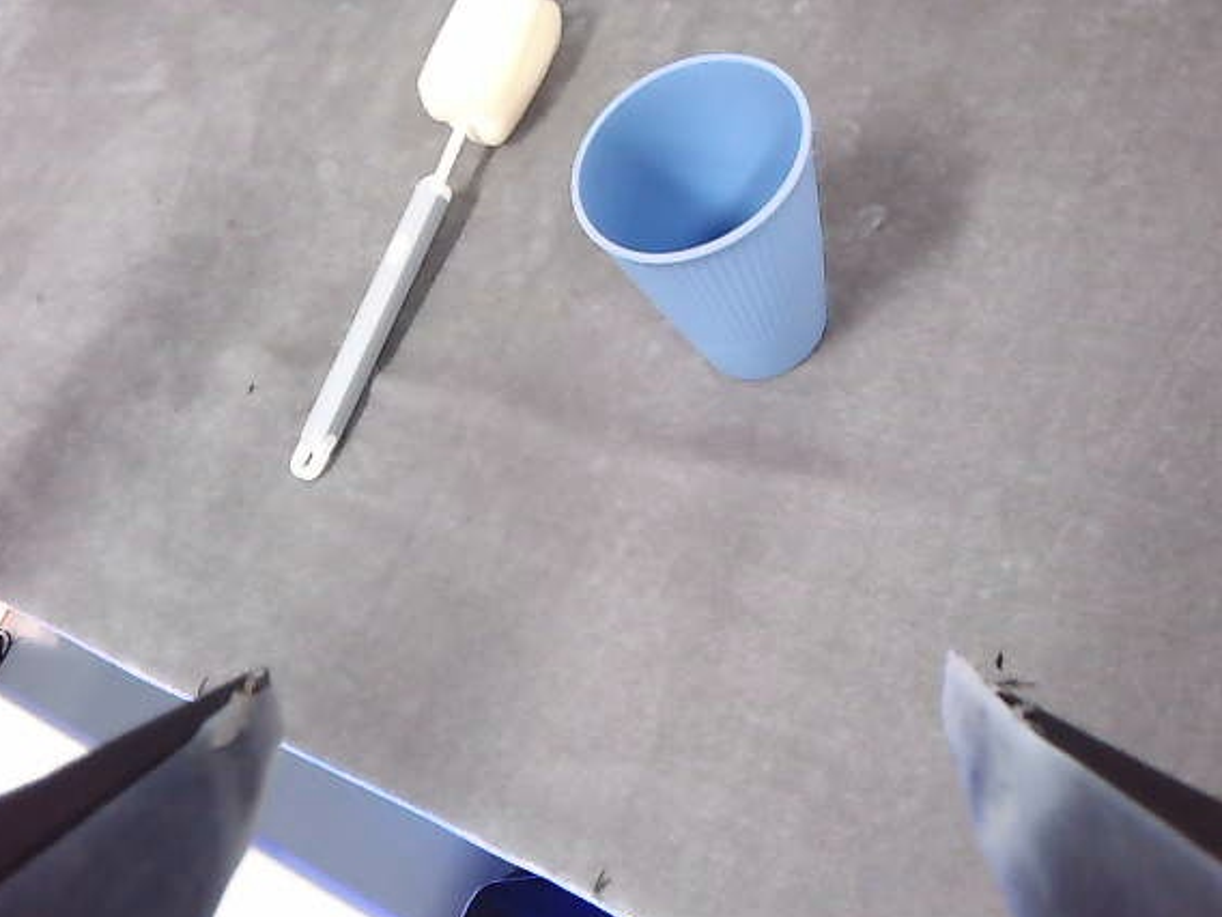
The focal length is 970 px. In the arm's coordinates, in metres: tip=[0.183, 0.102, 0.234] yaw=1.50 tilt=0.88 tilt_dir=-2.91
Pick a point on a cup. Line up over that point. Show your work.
Cup: at (693, 173)
Spot straight below the gripper: (842, 871)
Error right in the image: about -0.026 m
Error up in the image: about 0.252 m
Image right, in the arm's axes = (cos(yaw), sin(yaw)) = (cos(1.50), sin(1.50)) = (0.071, 0.997)
Image up, in the arm's axes = (-sin(yaw), cos(yaw)) = (-0.997, 0.071)
Move = error right * image right + error up * image up = -0.026 * (0.071, 0.997) + 0.252 * (-0.997, 0.071) = (-0.253, -0.008) m
New position = tip + move = (0.183, 0.102) + (-0.253, -0.008) = (-0.070, 0.094) m
Length of the move = sqrt((-0.253)^2 + (-0.008)^2) = 0.253 m
Lined up before moving (within 0.02 m)? 0.253 >= 0.02, so no
